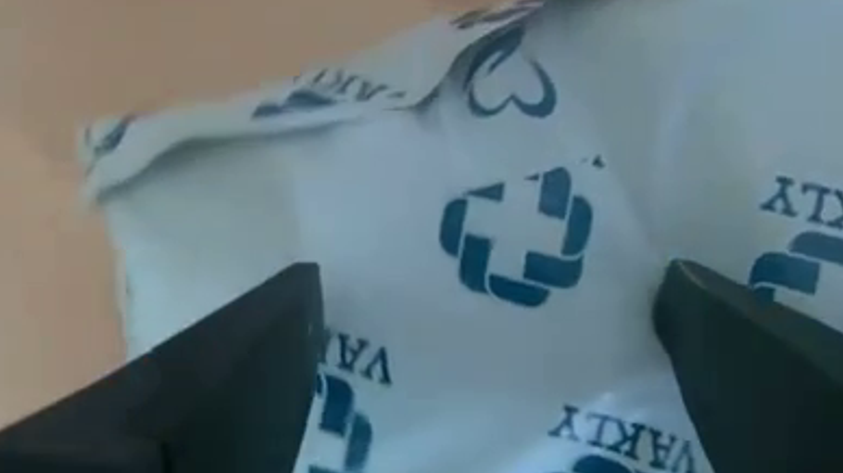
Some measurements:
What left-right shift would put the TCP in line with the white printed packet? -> Best guess: 4 centimetres right.
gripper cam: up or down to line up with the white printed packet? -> Nudge it up.
